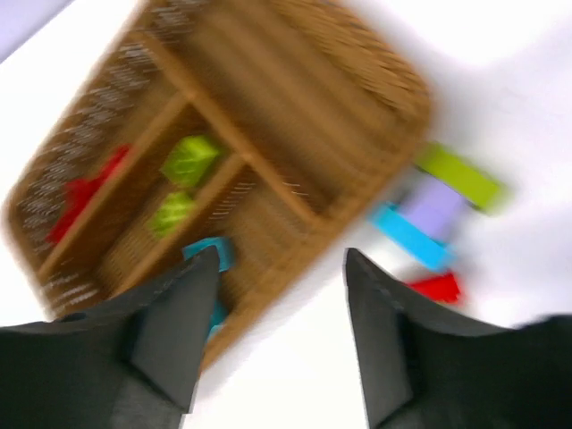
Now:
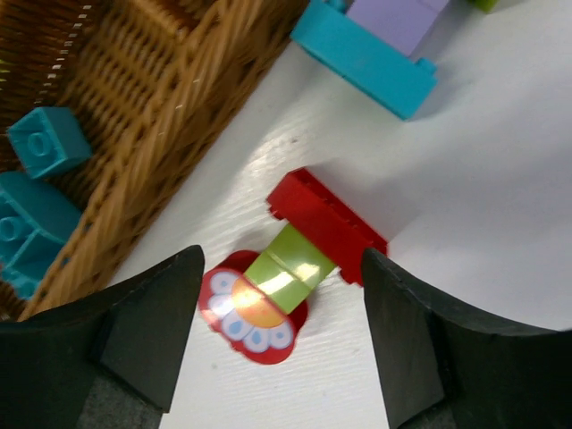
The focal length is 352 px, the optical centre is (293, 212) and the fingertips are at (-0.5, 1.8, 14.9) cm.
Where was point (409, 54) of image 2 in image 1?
[430, 236]
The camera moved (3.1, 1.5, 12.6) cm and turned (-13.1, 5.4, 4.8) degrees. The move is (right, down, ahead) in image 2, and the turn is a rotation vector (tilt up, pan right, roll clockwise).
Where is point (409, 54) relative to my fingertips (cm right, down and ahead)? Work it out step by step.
Match in image 1: (430, 236)
Lens distortion: small
Corrected for the turn = (430, 236) rotated by (13.1, -5.4, -4.8) degrees = (393, 145)
Parallax in y = 145 − 54 = 91 px
Pixels from centre = 145 − 212 = -67 px
Depth = (focal length × move down − pixels from centre × move ahead) / parallax = (352 × 1.5 − (-67) × 12.6) / 91 = (528 − (-844.2)) / 91 = 1372.2 / 91 = 15.1 cm
Right of the camera ≈ 5.1 cm
Down from the camera ≈ -6.9 cm
From the fingertips = (right, down, depth) − fingertips = (5.1, -6.9, 15.1) − (-0.5, 1.8, 14.9) = (5.6, -8.7, 0.2) cm
Between the fingers? no
